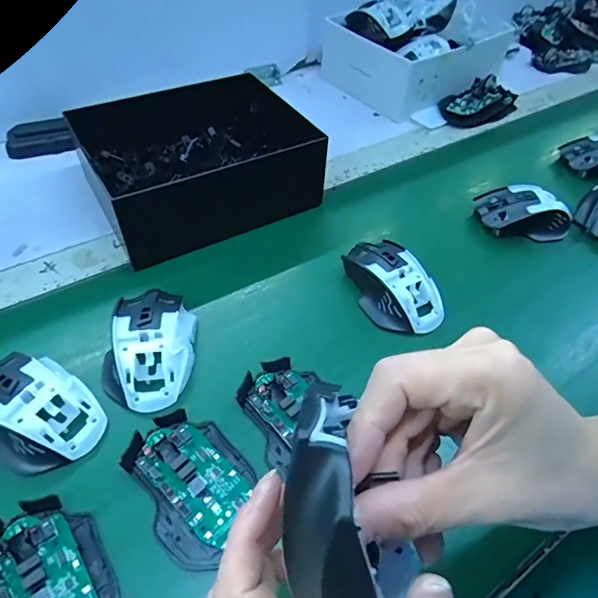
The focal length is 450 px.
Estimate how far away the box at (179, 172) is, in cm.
51.5
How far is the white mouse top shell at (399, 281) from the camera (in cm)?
44.1
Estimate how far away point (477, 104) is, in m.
0.68
